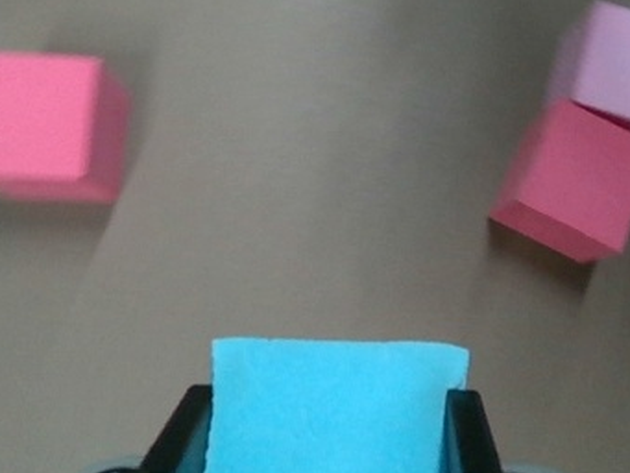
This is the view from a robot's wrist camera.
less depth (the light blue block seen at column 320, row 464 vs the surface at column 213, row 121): the light blue block seen at column 320, row 464
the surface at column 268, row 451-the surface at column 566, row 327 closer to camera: the surface at column 268, row 451
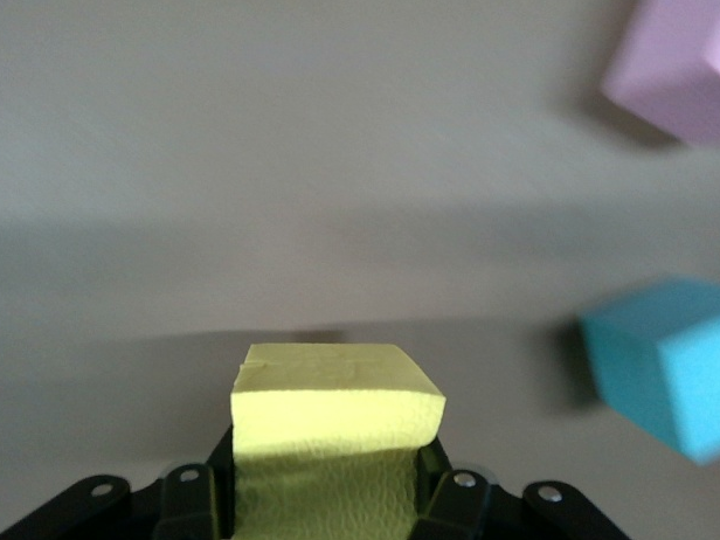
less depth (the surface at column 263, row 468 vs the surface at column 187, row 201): the surface at column 263, row 468
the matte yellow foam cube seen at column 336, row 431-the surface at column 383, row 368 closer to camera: the matte yellow foam cube seen at column 336, row 431
